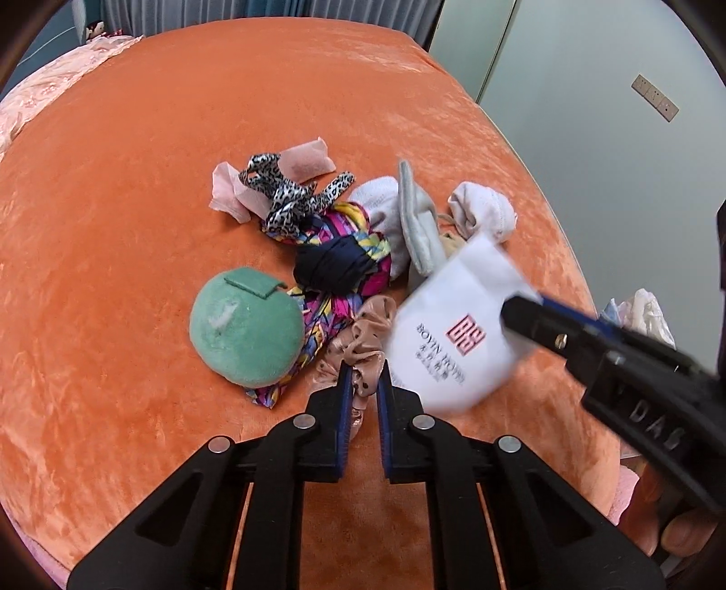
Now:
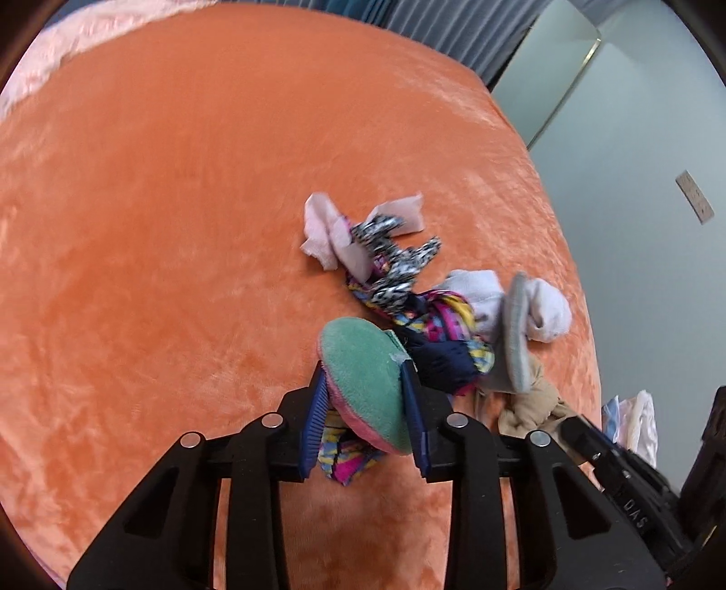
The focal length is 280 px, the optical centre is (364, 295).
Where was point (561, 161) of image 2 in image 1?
[515, 97]
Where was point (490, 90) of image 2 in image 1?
[428, 46]
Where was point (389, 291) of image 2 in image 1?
[277, 214]
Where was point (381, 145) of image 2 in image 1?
[293, 113]
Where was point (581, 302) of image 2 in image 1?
[542, 208]
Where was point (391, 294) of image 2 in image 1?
[279, 216]
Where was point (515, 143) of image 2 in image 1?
[445, 82]
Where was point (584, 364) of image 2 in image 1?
[557, 266]
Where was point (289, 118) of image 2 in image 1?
[208, 117]
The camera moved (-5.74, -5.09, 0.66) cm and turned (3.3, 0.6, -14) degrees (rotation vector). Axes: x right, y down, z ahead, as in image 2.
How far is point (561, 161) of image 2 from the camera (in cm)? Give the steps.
Match in image 1: (515, 97)
Lens distortion: too large to triangulate
Depth ~ 129.9 cm
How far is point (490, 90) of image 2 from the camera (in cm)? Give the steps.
Match in image 1: (428, 46)
Lens distortion: too large to triangulate
Depth ~ 134.5 cm
